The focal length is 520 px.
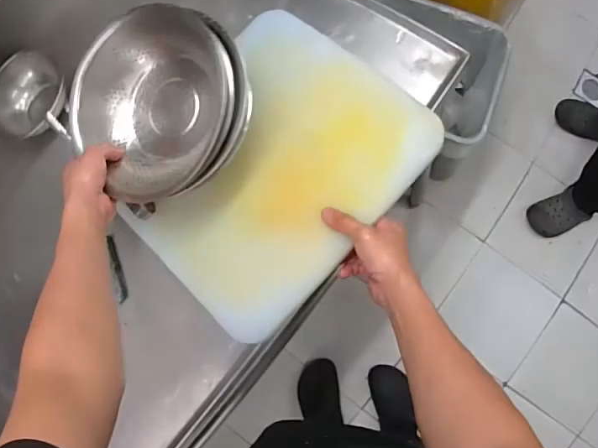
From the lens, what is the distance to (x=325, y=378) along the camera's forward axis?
1451mm

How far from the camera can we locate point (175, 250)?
2.260ft

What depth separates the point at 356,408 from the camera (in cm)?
141.6

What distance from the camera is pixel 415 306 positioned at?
54.8 cm

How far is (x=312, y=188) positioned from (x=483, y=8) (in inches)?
44.70

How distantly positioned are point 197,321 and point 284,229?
184 millimetres

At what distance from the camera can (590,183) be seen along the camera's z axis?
1.303m

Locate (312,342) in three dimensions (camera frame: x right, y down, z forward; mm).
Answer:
(42, 344, 1482)

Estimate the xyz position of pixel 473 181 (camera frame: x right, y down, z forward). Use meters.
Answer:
(0.516, -0.122, 1.461)

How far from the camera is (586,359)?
133.8 centimetres

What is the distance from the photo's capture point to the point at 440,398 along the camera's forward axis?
45.7 cm

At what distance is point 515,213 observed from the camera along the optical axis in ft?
4.710

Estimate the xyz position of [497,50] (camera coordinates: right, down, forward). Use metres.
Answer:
(0.475, -0.406, 1.111)

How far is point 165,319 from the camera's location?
0.718 m

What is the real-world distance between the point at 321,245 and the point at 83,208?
11.46 inches

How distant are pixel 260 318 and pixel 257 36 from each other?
417mm

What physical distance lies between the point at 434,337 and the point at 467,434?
12.4cm
